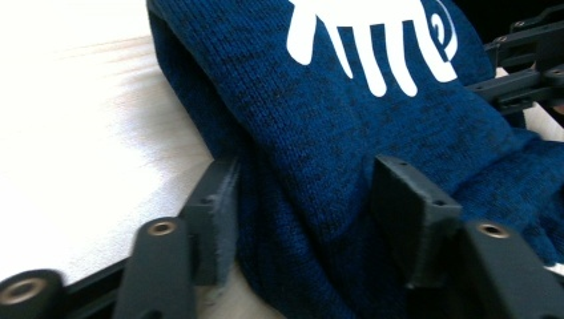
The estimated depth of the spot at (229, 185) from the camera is 76 millimetres.
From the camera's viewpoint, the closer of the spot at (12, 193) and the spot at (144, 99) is the spot at (12, 193).
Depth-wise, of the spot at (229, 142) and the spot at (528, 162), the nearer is the spot at (229, 142).
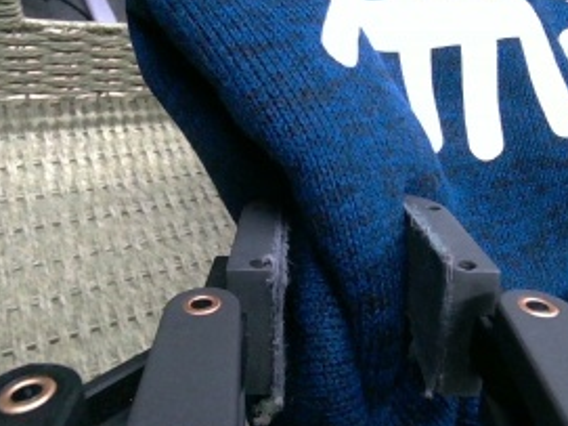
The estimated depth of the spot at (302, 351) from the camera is 89 millimetres.
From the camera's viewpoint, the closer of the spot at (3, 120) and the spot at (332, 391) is the spot at (332, 391).
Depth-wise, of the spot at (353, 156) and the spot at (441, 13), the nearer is the spot at (353, 156).
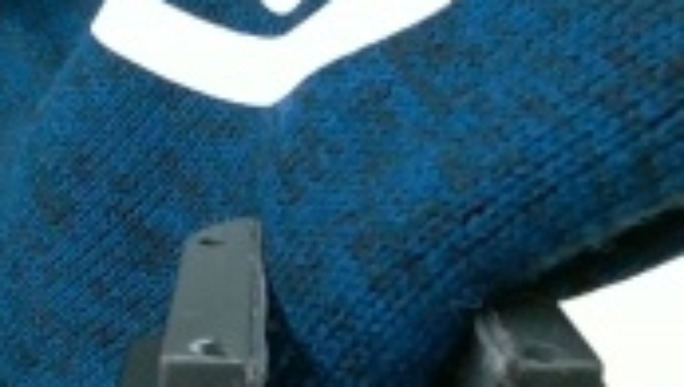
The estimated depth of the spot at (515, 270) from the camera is 79 millimetres.
